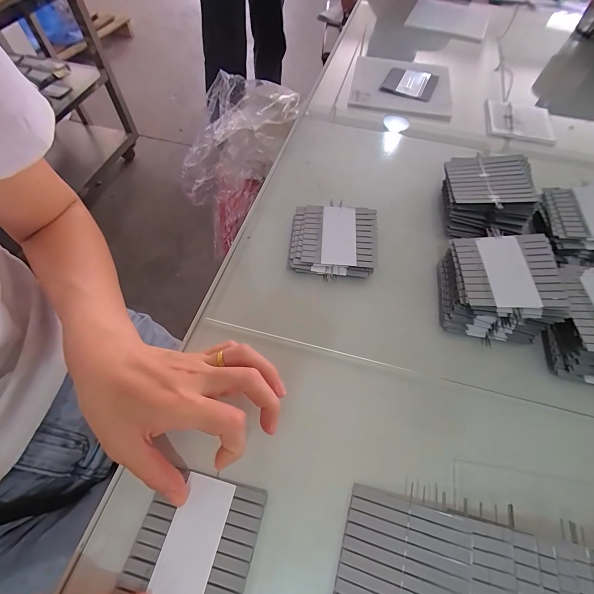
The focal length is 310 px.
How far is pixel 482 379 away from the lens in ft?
0.89

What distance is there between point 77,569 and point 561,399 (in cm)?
38.1

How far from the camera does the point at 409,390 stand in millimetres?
268

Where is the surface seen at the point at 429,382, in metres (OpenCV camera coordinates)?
(0.114, 0.074, 0.270)

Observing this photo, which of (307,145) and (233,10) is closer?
(307,145)

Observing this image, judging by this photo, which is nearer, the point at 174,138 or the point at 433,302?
the point at 433,302

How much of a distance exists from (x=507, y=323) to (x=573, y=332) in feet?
0.16

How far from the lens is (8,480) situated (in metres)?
0.28

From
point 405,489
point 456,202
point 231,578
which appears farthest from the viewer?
point 456,202

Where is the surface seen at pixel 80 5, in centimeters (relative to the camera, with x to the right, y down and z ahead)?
(-77.8, -104.3, 112.1)

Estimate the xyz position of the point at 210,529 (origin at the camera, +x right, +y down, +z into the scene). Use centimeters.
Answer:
(-5.9, 15.8, 21.2)

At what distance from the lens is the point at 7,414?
277 mm

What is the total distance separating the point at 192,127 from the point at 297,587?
6.716ft

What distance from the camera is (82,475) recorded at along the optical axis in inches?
13.36

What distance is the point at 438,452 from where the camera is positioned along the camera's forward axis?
0.803ft

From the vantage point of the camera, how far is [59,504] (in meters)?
0.32

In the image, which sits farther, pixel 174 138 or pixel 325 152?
pixel 174 138

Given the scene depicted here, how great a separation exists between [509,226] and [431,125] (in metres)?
0.26

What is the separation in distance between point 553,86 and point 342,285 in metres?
0.95

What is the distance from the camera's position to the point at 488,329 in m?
0.29

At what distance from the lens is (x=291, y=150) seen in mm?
543

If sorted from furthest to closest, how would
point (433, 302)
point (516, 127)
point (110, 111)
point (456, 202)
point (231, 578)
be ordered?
point (110, 111)
point (516, 127)
point (456, 202)
point (433, 302)
point (231, 578)

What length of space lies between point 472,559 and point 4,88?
1.375ft
